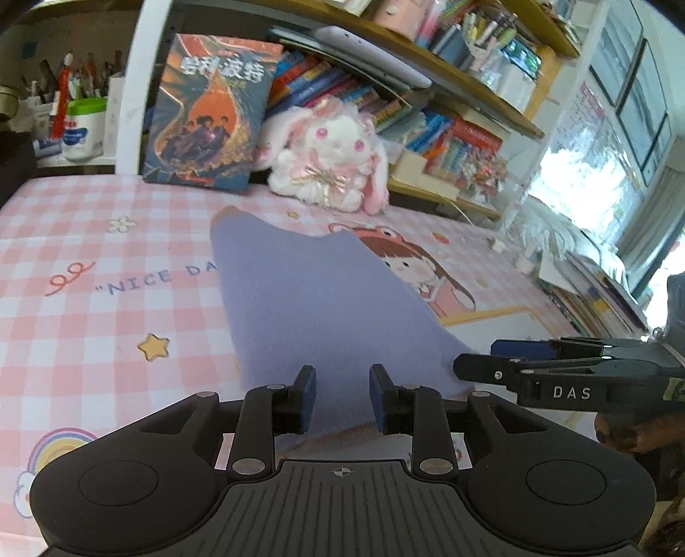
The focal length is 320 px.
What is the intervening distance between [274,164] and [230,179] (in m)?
0.077

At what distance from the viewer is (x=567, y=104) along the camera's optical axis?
612 millimetres

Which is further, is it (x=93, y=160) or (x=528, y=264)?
(x=528, y=264)

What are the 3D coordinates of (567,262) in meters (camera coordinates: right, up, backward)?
(0.485, 0.070, -0.568)

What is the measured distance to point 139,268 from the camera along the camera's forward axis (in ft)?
0.870

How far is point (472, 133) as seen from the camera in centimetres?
70.6

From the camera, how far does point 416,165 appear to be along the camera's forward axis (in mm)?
668

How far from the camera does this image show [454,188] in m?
0.732

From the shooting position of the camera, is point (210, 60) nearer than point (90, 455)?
No

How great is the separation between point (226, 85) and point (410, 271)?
38.1 centimetres

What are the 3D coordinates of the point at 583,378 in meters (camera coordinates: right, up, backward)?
(0.122, -0.043, -0.125)

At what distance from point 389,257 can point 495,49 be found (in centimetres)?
50.9

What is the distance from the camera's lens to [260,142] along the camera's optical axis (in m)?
0.450

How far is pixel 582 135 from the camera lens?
1158 mm

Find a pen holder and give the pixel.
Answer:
(81, 111)

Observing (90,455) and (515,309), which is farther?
(515,309)

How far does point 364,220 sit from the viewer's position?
0.533 m

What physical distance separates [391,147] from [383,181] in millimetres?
180
